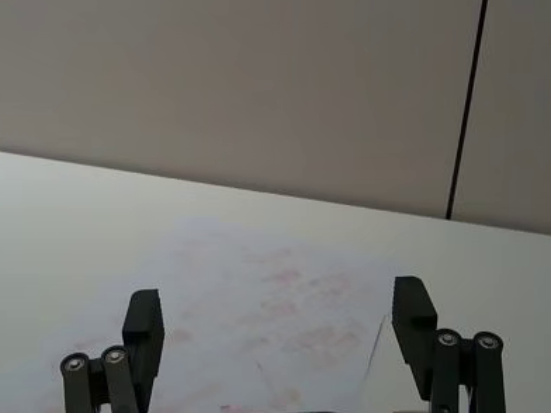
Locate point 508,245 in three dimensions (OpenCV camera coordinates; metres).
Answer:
(0.206, 0.034, 0.495)

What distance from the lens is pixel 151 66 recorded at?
22.35 inches

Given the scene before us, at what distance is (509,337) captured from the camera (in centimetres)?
40.1

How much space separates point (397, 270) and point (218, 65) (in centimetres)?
26.6

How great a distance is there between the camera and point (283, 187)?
22.84 inches

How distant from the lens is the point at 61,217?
49.6 centimetres

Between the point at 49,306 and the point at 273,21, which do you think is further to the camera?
the point at 273,21

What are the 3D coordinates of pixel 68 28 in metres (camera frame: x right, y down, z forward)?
(-0.223, -0.191, 0.574)

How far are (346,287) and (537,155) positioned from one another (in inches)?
8.90

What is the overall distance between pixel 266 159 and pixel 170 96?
0.398ft

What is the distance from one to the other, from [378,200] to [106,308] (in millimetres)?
287

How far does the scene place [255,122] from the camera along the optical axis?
56.2 cm

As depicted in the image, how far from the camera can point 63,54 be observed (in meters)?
0.587

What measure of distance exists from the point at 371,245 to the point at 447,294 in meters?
0.079

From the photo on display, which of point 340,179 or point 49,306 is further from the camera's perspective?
point 340,179

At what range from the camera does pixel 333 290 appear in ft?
1.422

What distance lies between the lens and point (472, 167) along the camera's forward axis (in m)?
0.525

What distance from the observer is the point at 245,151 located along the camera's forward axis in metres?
0.577

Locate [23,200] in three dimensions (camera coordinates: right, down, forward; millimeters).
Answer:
(-237, -6, 515)

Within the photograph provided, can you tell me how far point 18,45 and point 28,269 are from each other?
11.65 inches
